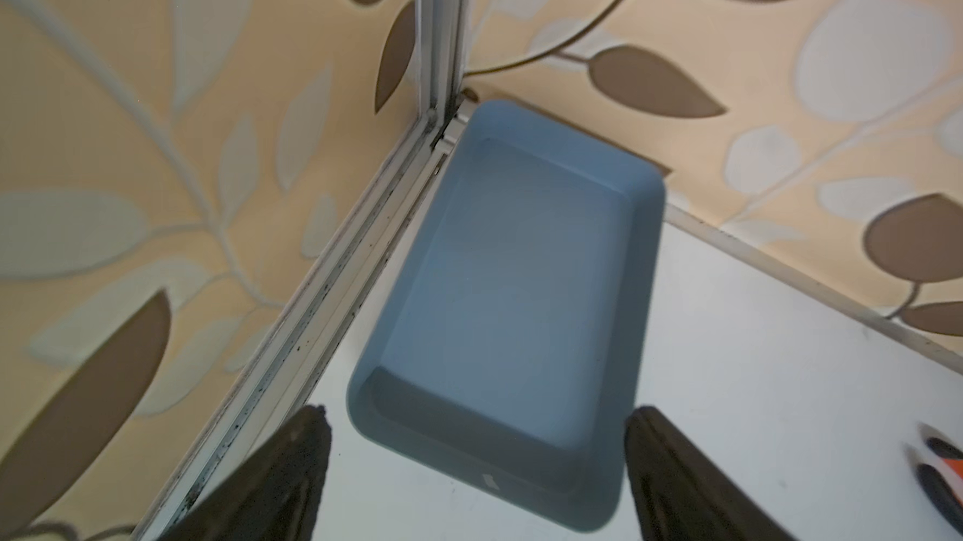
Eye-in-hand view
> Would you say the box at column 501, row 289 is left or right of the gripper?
It's right for the box.
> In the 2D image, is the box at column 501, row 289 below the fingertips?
No.
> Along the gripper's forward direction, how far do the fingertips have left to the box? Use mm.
Still 192 millimetres.
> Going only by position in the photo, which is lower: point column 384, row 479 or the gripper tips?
In the photo, point column 384, row 479 appears lower than the gripper tips.
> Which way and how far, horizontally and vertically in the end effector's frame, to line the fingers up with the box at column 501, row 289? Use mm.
Shift 19 millimetres to the right and 105 millimetres down.
